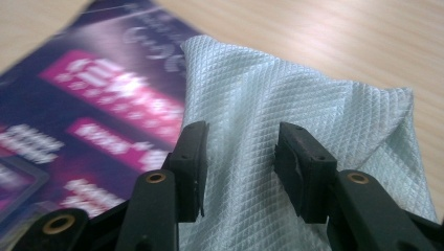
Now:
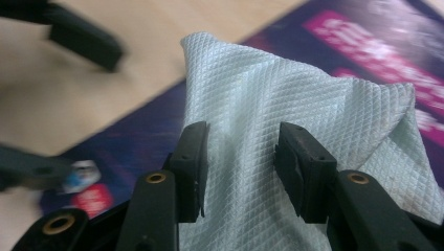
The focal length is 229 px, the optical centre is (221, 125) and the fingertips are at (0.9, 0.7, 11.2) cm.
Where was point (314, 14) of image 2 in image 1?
[56, 58]
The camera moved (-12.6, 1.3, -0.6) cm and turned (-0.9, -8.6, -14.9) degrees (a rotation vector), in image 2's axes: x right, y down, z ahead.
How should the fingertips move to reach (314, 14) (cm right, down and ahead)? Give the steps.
Same point in image 1: (56, 58)
Lens distortion: small
Corrected for the turn = (56, 58) rotated by (0.9, 8.6, 14.9) degrees = (123, 27)
Shift in x = 123 - 314 = -191 px
Pixels from centre = 123 - 221 = -98 px
Depth = (focal length · move right - pixels from centre · move ahead) / shift = (229 · (-12.6) - (-98) · (-0.6)) / (-191) = (-2885.4 - 58.8) / (-191) = -2944.2 / (-191) = 15.4 cm
Right of the camera = (x - centre x) · depth / focal length = (314 - 221) · 15.4 / 229 = 6.3 cm
Down from the camera = (y - centre y) · depth / focal length = (14 - 125) · 15.4 / 229 = -7.5 cm
From the fingertips = (right, down, depth) - fingertips = (6.3, -7.5, 15.4) - (0.9, 0.7, 11.2) = (5.4, -8.2, 4.2) cm
Between the fingers? no
